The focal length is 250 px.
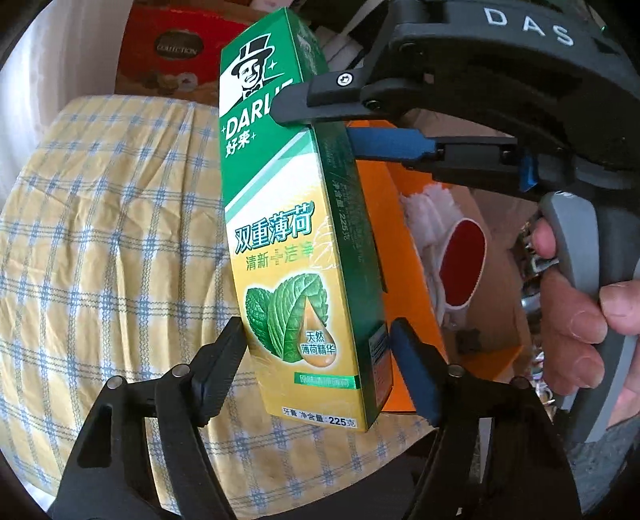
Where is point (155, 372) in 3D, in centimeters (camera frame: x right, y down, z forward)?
(-10.0, 7.0, 11.6)

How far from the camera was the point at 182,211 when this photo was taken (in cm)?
17.3

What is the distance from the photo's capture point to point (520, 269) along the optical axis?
1.586m

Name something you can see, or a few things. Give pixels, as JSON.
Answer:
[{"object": "checked tablecloth", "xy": [100, 248]}]

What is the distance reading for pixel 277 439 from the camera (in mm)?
135

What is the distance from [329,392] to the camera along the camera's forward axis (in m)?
0.087

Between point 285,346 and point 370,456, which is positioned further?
point 370,456

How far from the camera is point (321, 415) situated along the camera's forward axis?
0.089m

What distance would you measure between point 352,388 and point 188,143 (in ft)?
0.793

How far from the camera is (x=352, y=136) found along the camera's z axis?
117mm

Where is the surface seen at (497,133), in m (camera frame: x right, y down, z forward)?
(0.872, -0.605, 0.847)

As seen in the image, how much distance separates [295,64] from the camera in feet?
0.266

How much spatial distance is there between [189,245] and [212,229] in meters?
0.024

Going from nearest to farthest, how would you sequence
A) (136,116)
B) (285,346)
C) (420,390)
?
(420,390) < (285,346) < (136,116)

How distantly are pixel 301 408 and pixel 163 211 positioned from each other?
16.7 centimetres

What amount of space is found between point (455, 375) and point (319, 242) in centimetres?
6.8

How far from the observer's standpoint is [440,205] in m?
0.323

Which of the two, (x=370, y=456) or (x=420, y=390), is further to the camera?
(x=370, y=456)
